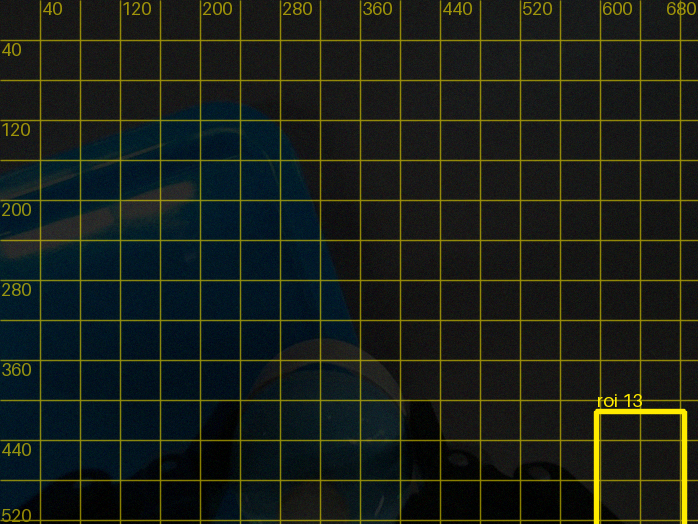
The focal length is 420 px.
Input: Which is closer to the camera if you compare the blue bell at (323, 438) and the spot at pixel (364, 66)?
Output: Looks like the blue bell at (323, 438).
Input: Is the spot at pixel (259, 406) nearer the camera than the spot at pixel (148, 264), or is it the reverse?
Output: I'd say the spot at pixel (259, 406).
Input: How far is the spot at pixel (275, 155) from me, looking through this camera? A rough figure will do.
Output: The spot at pixel (275, 155) sits about 20 cm away.
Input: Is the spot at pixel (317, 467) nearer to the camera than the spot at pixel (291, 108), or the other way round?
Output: Going with the spot at pixel (317, 467).
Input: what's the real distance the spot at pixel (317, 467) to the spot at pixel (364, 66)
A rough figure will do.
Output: About 18 cm.
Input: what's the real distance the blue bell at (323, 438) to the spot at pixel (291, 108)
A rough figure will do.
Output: Just about 17 cm.
